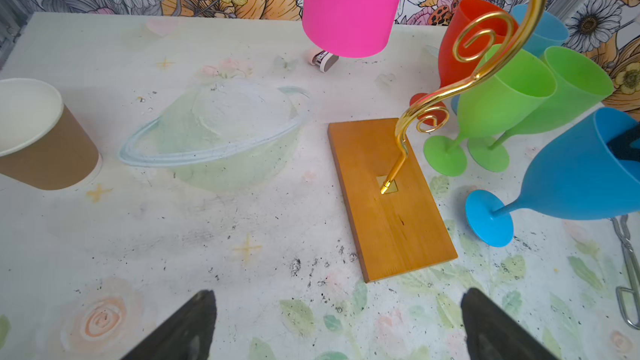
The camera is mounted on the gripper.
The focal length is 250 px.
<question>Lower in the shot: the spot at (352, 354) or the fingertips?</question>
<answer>The spot at (352, 354) is lower in the shot.</answer>
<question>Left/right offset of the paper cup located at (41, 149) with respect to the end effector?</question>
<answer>About 274 millimeters to the left.</answer>
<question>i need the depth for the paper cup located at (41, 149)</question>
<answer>Roughly 235 millimeters.</answer>
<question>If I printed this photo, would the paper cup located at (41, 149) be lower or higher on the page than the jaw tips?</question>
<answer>The paper cup located at (41, 149) is higher in the photo.</answer>
